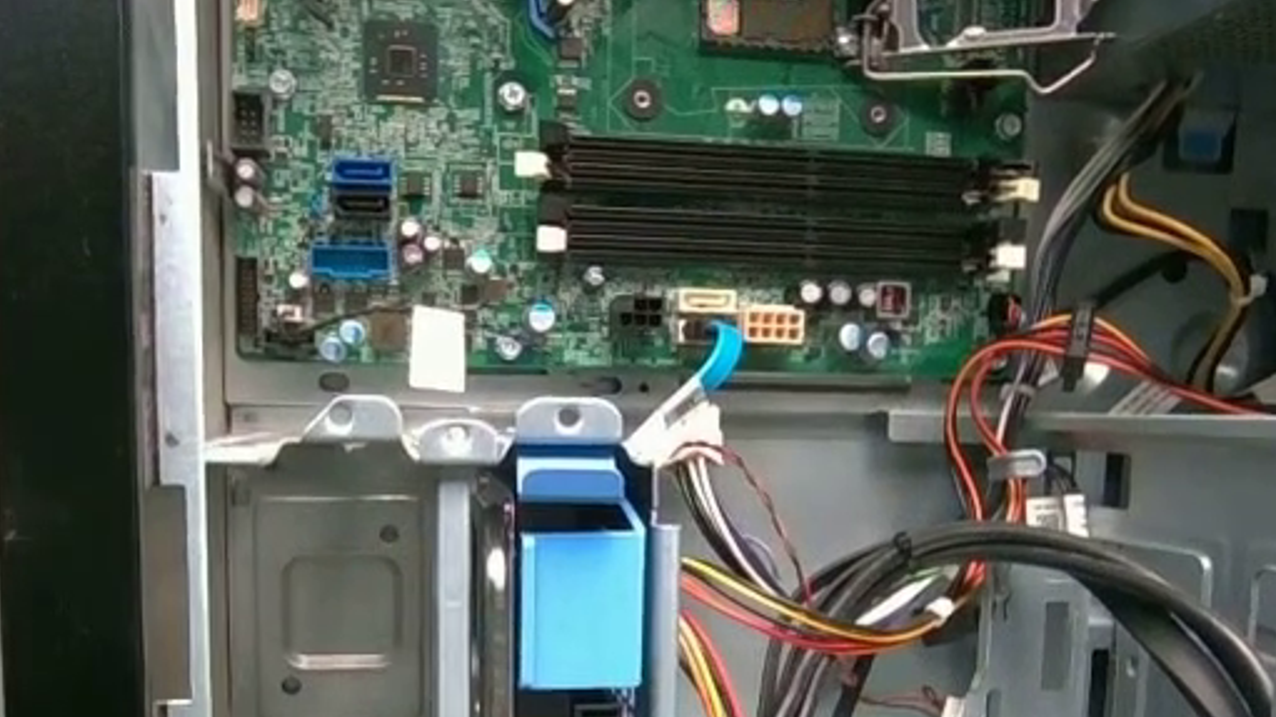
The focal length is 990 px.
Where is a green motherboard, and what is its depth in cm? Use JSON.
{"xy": [583, 121], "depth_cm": 30.3}
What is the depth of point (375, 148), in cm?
29.5
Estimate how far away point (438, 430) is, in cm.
16.1
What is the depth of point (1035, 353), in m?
0.32
